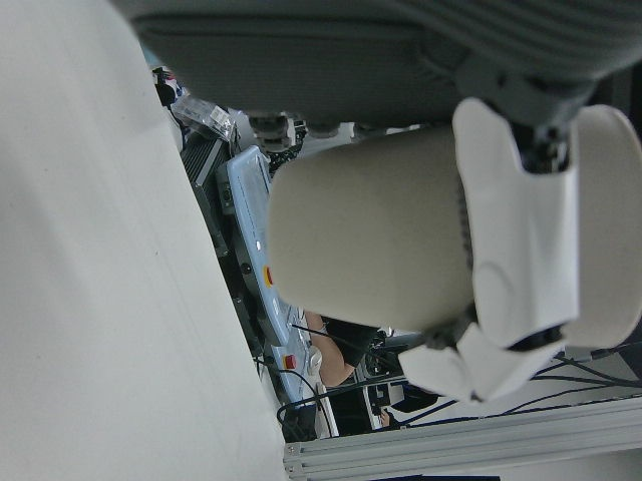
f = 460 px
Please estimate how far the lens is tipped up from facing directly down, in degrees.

81°

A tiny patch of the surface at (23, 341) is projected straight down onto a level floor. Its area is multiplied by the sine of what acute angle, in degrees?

90°

